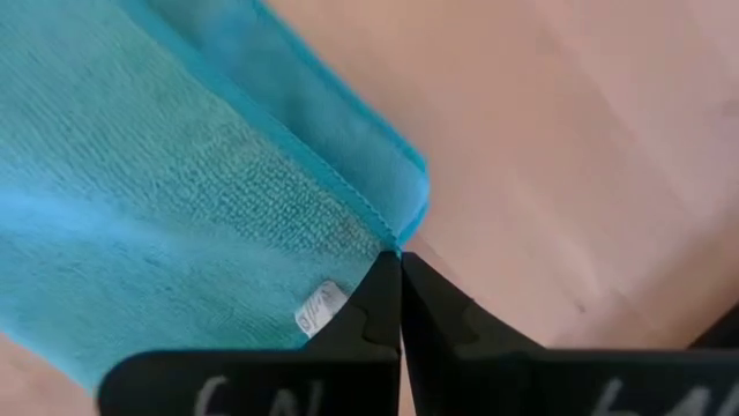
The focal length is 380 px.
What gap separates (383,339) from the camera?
6.1 centimetres

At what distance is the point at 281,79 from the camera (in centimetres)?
13.5

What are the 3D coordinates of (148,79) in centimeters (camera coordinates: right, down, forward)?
(-7.5, -4.4, 12.7)

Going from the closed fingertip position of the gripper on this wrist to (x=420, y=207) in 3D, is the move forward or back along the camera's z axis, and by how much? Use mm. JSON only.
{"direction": "forward", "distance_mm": 38}

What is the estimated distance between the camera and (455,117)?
0.15 meters

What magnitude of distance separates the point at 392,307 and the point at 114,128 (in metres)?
0.12

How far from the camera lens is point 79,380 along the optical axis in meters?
0.15

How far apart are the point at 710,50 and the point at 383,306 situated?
0.580 ft

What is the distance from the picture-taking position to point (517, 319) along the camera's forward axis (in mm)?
164

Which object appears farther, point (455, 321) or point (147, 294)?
point (147, 294)

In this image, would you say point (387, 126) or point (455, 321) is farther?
point (387, 126)

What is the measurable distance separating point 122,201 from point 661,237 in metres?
0.22

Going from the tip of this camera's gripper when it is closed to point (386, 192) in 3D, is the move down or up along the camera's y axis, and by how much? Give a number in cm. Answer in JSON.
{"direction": "up", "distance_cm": 2.5}

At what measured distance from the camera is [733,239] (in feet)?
0.54

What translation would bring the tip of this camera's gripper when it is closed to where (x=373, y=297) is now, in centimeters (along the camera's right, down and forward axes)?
(-0.9, -0.1, -3.3)

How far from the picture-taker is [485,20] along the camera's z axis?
14.3 centimetres

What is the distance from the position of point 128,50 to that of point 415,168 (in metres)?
0.11

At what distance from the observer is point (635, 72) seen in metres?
0.15

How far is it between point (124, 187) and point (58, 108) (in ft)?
0.11

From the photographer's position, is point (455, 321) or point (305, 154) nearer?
point (455, 321)

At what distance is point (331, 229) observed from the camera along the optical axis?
134 mm

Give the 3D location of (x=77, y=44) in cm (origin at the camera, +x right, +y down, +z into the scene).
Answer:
(-9.7, -5.5, 12.4)

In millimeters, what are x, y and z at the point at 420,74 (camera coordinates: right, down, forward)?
(21, -52, 145)

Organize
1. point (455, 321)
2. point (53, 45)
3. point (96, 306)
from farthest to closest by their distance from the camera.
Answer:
point (96, 306) > point (53, 45) > point (455, 321)

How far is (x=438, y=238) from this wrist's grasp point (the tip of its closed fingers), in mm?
51

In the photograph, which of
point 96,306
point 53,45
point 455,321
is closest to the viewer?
point 455,321

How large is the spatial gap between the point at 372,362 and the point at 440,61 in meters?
0.13
